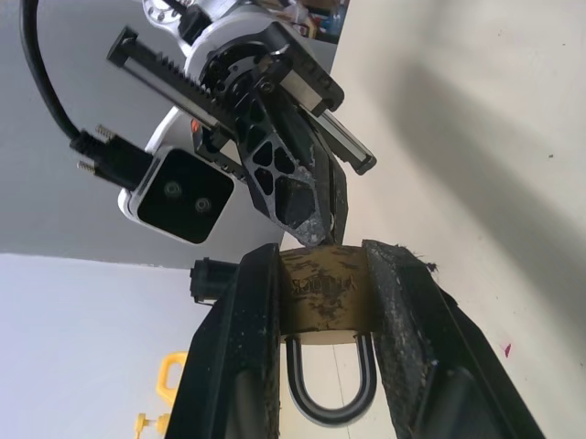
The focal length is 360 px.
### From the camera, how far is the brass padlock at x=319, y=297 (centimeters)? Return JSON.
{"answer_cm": 8.6}

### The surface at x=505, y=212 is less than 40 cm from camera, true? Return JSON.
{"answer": true}

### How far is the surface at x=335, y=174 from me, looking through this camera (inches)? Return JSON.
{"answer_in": 4.7}

